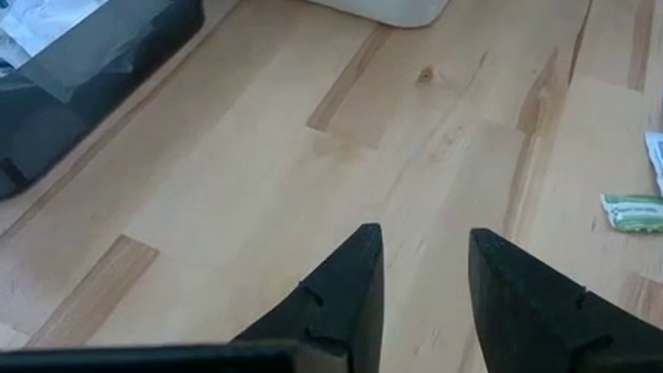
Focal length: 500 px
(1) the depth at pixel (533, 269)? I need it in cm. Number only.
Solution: 8.1
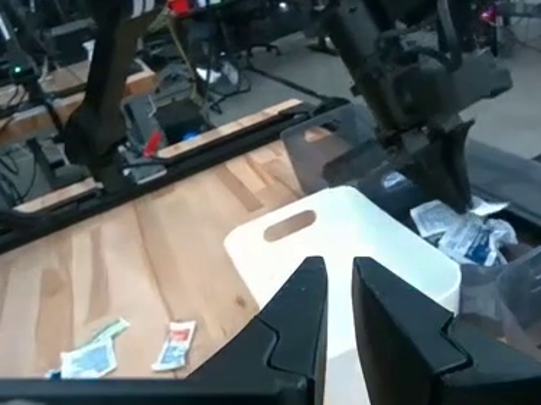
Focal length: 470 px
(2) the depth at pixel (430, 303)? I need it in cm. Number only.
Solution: 7.8
